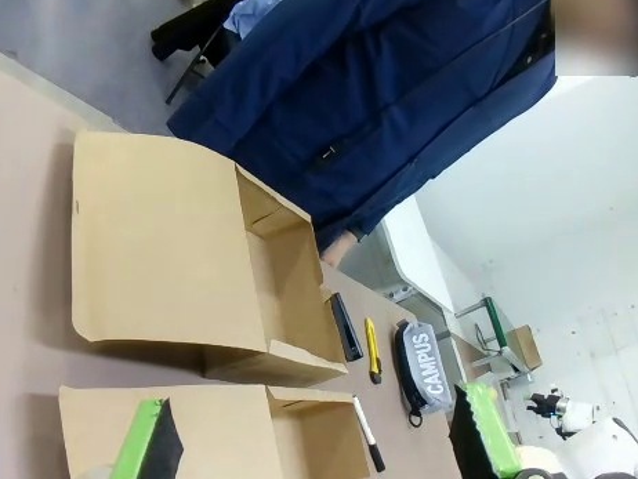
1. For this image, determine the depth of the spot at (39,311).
36.0 centimeters
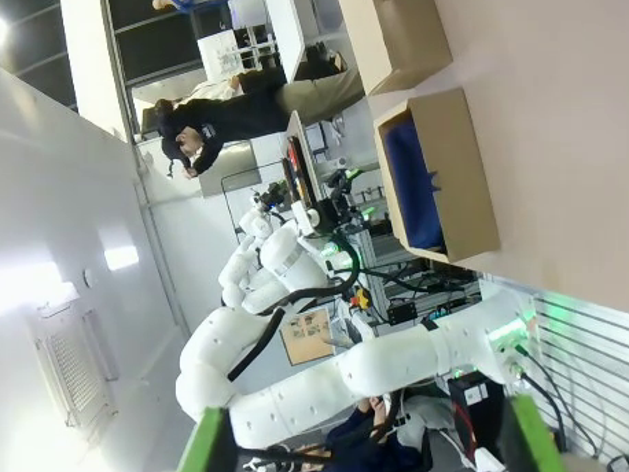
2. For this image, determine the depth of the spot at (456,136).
67.0 centimeters
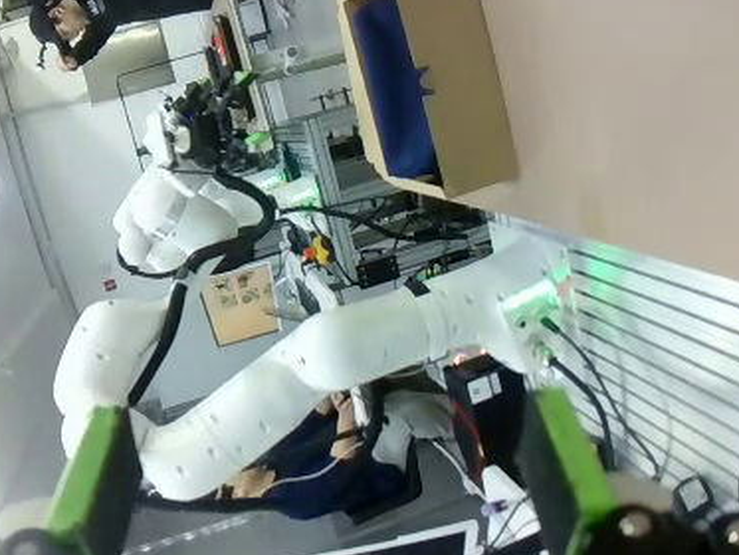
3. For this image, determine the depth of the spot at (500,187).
77.2 centimeters
